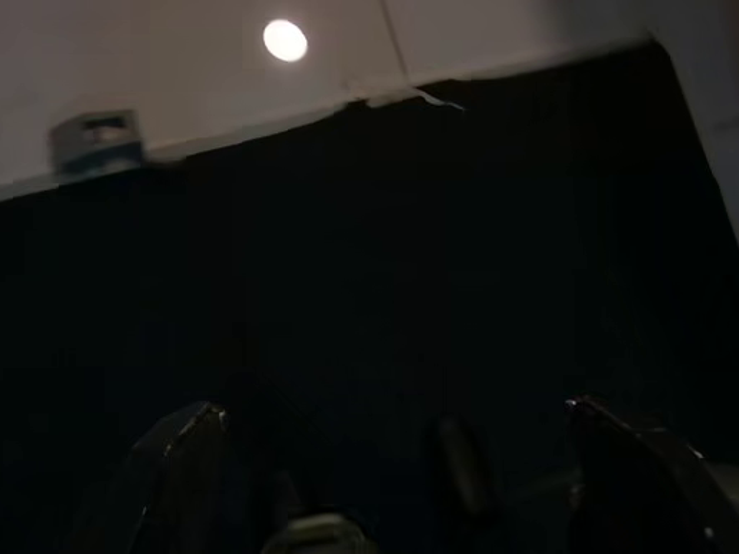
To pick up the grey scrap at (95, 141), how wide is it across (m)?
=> 0.069 m
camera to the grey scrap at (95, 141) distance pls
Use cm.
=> 64.4 cm
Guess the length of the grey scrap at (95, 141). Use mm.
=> 103 mm
